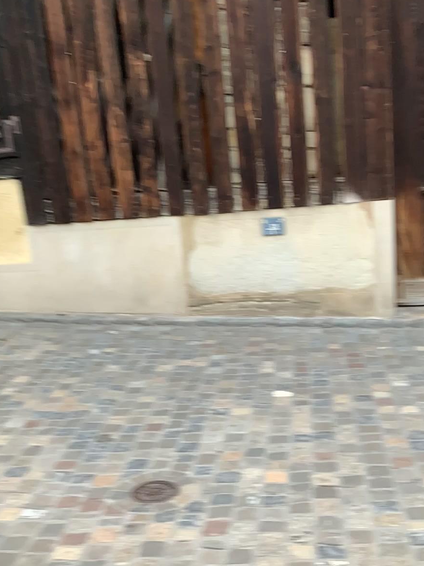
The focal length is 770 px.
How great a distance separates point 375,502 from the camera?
8.95 feet

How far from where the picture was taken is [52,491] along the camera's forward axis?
305 centimetres

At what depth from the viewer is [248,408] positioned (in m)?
3.77

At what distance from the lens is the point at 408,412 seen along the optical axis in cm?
355

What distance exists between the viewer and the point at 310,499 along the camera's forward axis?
9.20 feet

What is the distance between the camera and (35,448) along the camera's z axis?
3.47 metres

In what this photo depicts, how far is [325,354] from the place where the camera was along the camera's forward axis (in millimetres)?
4547

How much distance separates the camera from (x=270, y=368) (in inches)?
171

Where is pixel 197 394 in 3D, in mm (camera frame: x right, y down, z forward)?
(-73, 583, 4025)

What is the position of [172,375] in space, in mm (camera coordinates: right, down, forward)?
(-222, 524, 4333)

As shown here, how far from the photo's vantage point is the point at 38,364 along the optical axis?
4639 mm
